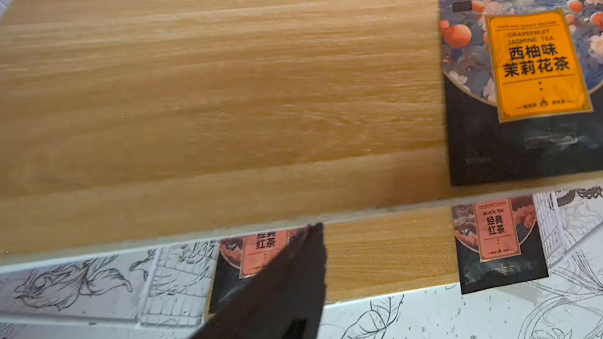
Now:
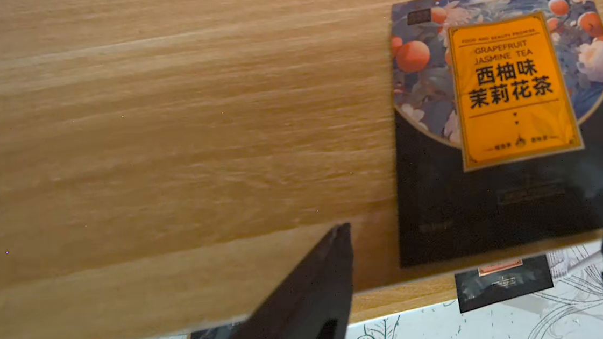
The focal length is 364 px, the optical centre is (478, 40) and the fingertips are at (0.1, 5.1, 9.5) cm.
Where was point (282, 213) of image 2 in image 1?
[356, 144]
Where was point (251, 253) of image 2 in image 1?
[333, 171]
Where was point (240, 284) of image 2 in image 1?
[325, 192]
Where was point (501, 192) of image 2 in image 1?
[528, 139]
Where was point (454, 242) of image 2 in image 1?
[492, 172]
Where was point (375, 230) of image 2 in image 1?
[429, 160]
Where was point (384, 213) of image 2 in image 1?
[436, 149]
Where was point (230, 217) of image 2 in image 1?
[316, 144]
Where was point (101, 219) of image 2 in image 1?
[214, 140]
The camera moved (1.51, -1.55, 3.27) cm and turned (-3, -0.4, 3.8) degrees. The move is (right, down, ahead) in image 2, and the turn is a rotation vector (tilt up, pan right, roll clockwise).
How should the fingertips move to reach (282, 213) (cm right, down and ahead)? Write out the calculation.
Match in image 1: (356, 144)
Lens distortion: small
With the camera's turn undone = (356, 144) rotated by (3, 0.4, -3.8) degrees = (367, 131)
Parallax in x = 367 - 282 = 85 px
Pixels from centre = 367 - 478 = -111 px
Depth = (focal length · move right - pixels from centre · move ahead) / parallax = (364 · 1.51 - (-111) · 3.27) / 85 = (549.64 - (-362.97)) / 85 = 912.61 / 85 = 10.7 cm
Right of the camera ≈ -5.8 cm
Down from the camera ≈ 4.8 cm
From the fingertips = (right, down, depth) - fingertips = (-5.8, 4.8, 10.7) - (0.1, 5.1, 9.5) = (-5.9, -0.3, 1.2) cm
Is that point where the fingertips would close? no
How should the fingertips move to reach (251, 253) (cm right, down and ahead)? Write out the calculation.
Match in image 1: (333, 171)
Lens distortion: small
With the camera's turn undone = (333, 171) rotated by (3, 0.4, -3.8) degrees = (347, 159)
Parallax in x = 347 - 251 = 96 px
Pixels from centre = 347 - 478 = -131 px
Depth = (focal length · move right - pixels from centre · move ahead) / parallax = (364 · 1.51 - (-131) · 3.27) / 96 = (549.64 - (-428.37)) / 96 = 978.01 / 96 = 10.2 cm
Right of the camera ≈ -6.4 cm
Down from the camera ≈ 5.6 cm
From the fingertips = (right, down, depth) - fingertips = (-6.4, 5.6, 10.2) - (0.1, 5.1, 9.5) = (-6.5, 0.5, 0.7) cm
Is that point where the fingertips would close? no
